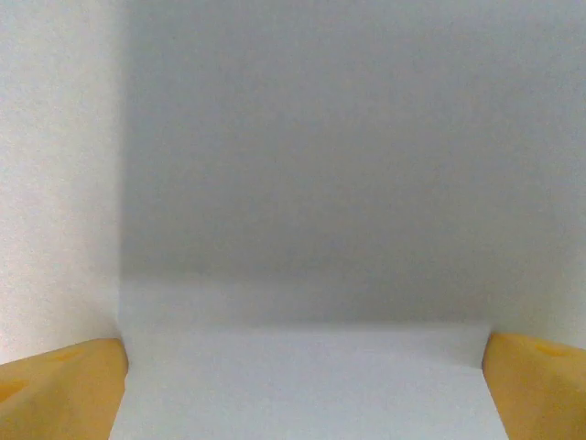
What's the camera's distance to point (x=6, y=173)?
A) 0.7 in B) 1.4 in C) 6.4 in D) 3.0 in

D

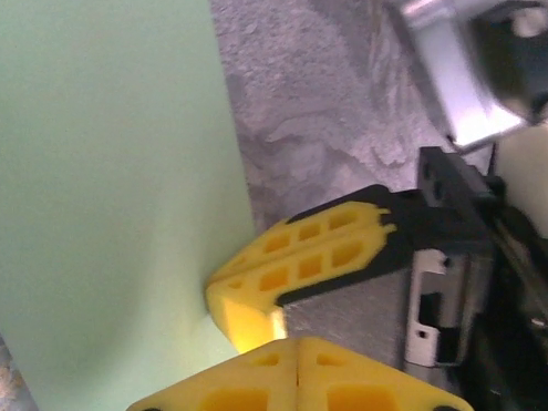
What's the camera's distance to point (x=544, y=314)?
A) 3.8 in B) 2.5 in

A

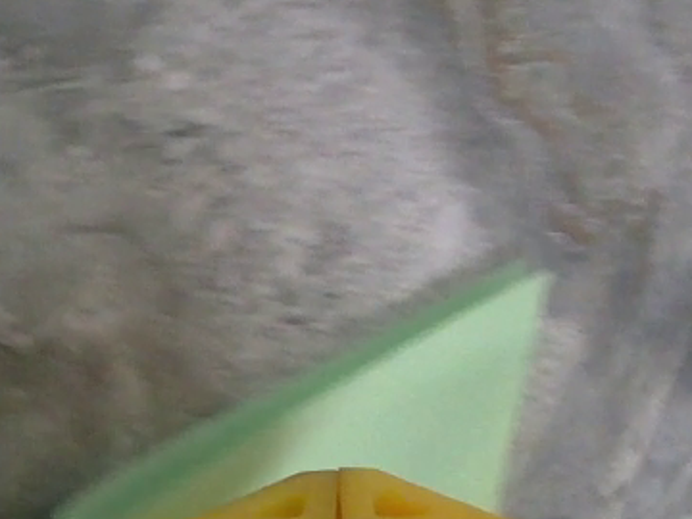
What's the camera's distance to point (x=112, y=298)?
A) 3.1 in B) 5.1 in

A

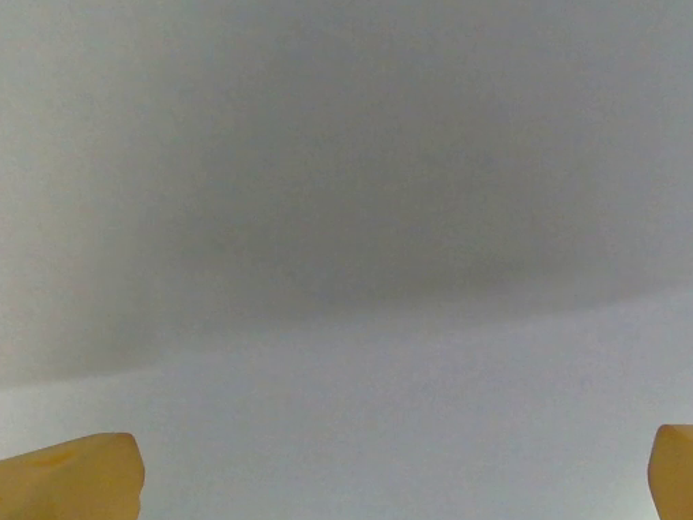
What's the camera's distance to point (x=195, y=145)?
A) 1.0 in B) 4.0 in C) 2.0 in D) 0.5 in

B

